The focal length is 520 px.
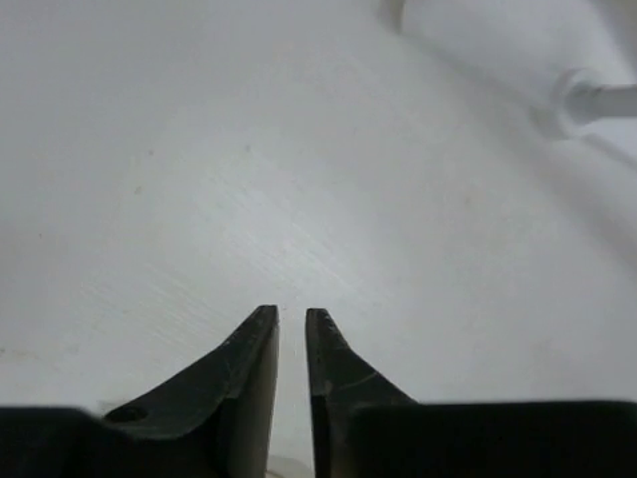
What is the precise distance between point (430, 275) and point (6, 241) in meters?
0.299

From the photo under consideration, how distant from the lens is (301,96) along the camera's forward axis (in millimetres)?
362

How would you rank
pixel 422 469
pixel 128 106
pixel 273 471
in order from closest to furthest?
pixel 422 469
pixel 128 106
pixel 273 471

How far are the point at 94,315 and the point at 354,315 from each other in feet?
0.602

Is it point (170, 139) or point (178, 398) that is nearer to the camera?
point (178, 398)

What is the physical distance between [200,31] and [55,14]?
0.082 metres

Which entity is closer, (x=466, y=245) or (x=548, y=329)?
(x=466, y=245)

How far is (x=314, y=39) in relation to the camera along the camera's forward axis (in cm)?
36.2

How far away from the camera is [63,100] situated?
302mm

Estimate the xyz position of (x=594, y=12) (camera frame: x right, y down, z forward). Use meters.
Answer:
(0.246, -0.201, 0.469)

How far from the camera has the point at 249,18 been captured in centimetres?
34.2

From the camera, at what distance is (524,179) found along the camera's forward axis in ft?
1.489

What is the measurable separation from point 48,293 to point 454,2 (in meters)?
0.351

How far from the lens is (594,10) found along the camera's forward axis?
1.545ft

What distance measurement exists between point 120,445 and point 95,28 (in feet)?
1.069

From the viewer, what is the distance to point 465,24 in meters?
0.398

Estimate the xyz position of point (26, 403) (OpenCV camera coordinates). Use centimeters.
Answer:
(-17.6, 9.9, 30.8)

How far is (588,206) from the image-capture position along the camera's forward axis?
491mm

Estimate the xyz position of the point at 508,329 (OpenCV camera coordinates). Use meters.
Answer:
(0.171, 0.081, 0.465)

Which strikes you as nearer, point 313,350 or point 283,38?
point 313,350

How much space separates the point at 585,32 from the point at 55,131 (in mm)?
437

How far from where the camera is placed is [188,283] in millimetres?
342

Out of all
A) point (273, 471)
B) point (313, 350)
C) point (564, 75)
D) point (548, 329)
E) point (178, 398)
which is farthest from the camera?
point (548, 329)
